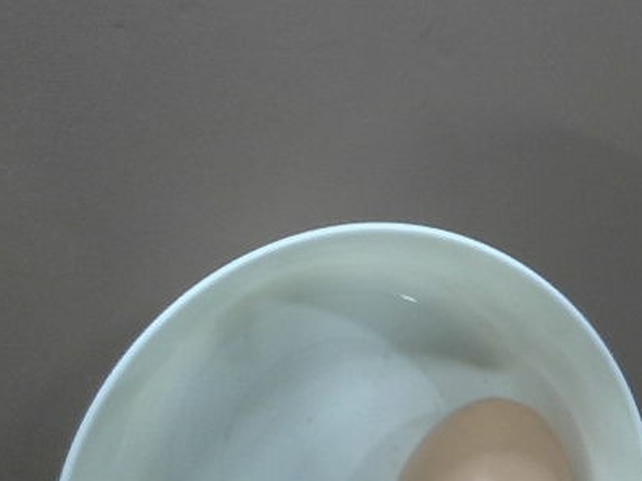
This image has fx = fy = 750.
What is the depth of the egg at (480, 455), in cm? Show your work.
Real size ≈ 3.5 cm
Endpoints: (414, 455), (565, 455)
Size in pixels = 565 - 414 = 151 px
Depth = focal length · real size / size in pixels = 750 · 3.5 / 151 = 17.4 cm
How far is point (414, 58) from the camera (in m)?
0.198
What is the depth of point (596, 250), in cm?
20.4
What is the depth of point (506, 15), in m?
0.205
